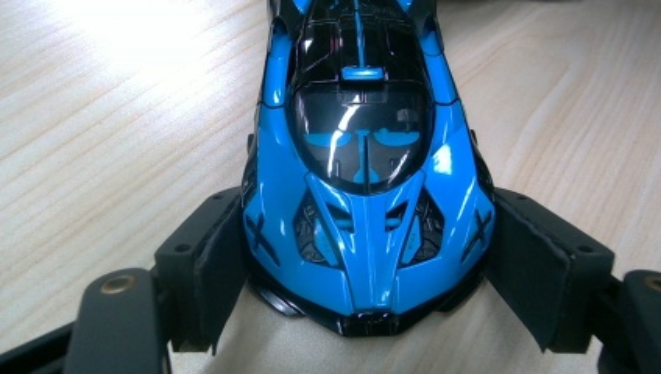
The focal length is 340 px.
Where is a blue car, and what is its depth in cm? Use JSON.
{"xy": [368, 186], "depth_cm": 8.0}
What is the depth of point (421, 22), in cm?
10.3
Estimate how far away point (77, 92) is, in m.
0.14
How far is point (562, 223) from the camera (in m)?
0.07
